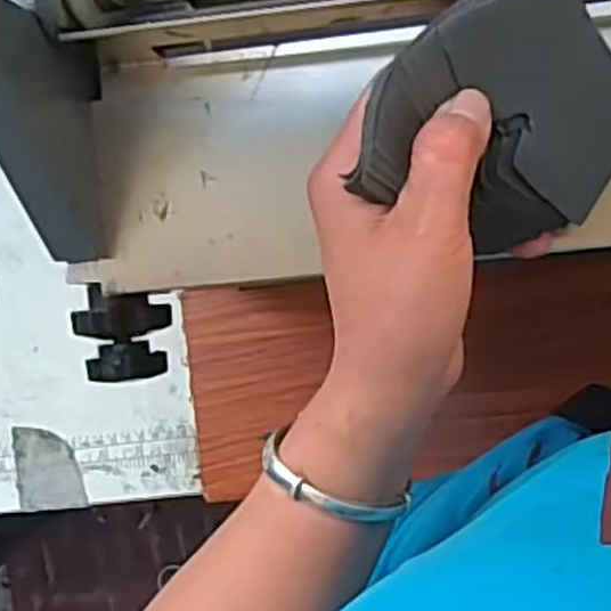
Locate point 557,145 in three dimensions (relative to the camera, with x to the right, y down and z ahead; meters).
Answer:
(0.093, -0.059, 0.324)

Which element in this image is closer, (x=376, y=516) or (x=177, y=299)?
(x=376, y=516)

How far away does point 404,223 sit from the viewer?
0.968 ft

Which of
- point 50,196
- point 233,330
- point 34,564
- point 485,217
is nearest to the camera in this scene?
point 485,217

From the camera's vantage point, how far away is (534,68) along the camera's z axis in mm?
318

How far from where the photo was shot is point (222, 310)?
599 mm

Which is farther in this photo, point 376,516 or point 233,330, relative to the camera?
point 233,330

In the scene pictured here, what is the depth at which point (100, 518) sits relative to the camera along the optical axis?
54.43 inches

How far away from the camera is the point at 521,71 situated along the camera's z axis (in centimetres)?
31.7

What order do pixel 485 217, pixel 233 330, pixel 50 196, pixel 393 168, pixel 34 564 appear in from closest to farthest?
pixel 393 168 < pixel 485 217 < pixel 50 196 < pixel 233 330 < pixel 34 564

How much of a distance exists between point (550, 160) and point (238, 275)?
14.6cm

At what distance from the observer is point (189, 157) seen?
1.309 ft

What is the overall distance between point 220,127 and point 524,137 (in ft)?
0.456

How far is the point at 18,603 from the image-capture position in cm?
140.1

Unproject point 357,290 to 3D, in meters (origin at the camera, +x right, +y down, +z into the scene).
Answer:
(0.018, -0.005, 0.306)

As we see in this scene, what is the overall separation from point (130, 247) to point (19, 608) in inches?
46.13

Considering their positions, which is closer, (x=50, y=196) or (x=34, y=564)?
(x=50, y=196)

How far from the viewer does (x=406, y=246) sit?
293mm

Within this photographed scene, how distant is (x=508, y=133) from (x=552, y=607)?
0.179m

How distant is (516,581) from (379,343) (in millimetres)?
104

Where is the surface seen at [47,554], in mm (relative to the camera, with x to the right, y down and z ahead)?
(-398, 386, 1378)

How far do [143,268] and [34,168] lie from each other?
61 mm

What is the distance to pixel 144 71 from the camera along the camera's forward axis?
1.324ft
